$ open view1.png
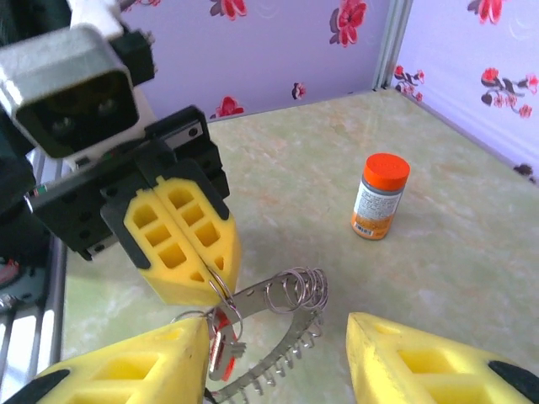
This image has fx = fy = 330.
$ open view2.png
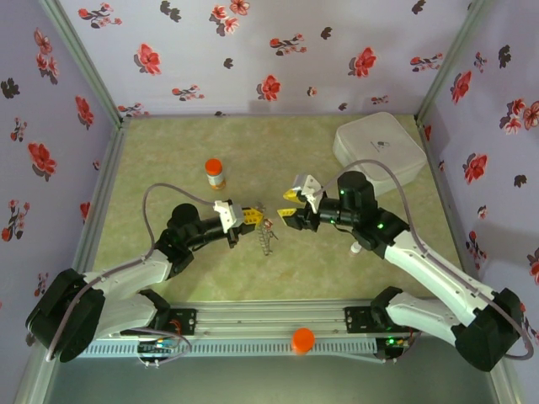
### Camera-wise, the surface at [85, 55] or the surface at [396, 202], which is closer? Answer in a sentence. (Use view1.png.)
In the comparison between the surface at [85, 55] and the surface at [396, 202], the closer to the camera is the surface at [85, 55].

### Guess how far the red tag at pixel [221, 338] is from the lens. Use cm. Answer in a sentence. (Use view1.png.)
The camera is separated from the red tag at pixel [221, 338] by 15.0 centimetres.

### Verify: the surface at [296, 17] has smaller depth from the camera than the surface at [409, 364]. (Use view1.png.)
no

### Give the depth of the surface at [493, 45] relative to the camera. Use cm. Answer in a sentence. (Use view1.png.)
The estimated depth of the surface at [493, 45] from the camera is 57.4 centimetres.

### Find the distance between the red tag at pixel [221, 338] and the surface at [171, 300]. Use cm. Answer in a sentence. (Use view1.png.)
The distance of the red tag at pixel [221, 338] from the surface at [171, 300] is about 3.1 centimetres.

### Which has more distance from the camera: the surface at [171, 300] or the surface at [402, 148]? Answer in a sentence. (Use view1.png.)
In terms of distance to the camera, between the surface at [402, 148] and the surface at [171, 300] the larger belongs to the surface at [402, 148].

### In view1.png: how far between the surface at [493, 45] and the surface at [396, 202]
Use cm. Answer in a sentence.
Going straight from the surface at [493, 45] to the surface at [396, 202] covers 40.7 centimetres.

